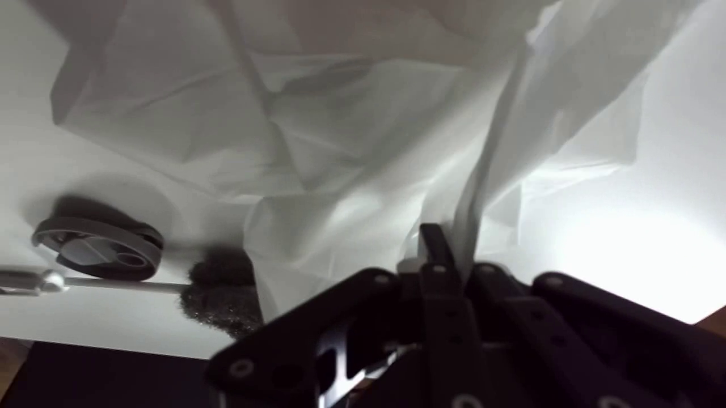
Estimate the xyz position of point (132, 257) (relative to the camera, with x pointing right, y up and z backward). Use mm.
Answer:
(-182, -40, -326)

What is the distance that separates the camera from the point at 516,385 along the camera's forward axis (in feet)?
0.278

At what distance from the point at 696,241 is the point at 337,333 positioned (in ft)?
1.135

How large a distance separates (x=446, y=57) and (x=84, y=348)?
0.558 m

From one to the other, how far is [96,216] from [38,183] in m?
0.041

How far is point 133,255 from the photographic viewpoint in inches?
12.27

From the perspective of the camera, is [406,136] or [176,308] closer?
[406,136]

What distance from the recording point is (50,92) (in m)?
0.238

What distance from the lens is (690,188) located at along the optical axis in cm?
28.5

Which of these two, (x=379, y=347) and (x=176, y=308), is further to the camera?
(x=176, y=308)

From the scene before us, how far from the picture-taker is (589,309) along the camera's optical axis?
10.9 centimetres

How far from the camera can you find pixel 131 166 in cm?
27.8

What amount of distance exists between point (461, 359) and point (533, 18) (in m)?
0.175

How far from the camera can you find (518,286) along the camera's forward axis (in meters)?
0.122

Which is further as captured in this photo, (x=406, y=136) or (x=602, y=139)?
(x=602, y=139)

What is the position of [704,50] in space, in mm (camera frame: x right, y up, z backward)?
(176, 81, -217)

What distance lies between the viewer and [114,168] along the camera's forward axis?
0.279 metres

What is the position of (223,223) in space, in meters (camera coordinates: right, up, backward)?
(-0.108, -0.013, -0.319)

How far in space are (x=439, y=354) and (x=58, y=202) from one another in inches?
12.81

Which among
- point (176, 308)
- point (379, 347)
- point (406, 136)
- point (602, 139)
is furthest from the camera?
point (176, 308)

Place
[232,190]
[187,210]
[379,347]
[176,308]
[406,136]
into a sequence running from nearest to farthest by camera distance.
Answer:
[379,347]
[406,136]
[232,190]
[187,210]
[176,308]

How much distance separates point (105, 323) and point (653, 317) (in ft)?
1.571

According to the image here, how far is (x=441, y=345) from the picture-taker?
86mm
